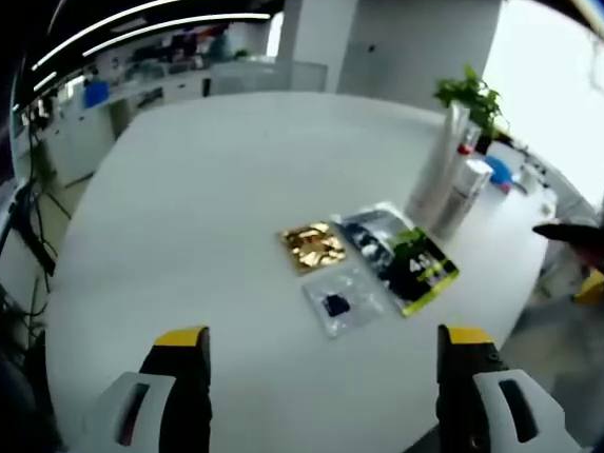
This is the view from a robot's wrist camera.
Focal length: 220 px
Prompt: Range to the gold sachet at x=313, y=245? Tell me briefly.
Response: Somewhere near 10.2 inches.

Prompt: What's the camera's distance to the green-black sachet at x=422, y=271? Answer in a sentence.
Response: The depth is 9.5 inches.

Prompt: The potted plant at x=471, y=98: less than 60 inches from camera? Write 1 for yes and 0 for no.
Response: 1

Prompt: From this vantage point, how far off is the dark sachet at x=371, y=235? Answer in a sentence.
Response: I'd say 10.9 inches.

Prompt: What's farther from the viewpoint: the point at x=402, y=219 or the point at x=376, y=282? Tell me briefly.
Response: Looks like the point at x=402, y=219.

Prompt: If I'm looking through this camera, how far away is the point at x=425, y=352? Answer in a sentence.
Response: I'd estimate 6.7 inches.

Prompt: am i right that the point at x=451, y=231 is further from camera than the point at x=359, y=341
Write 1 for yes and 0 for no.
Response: 1

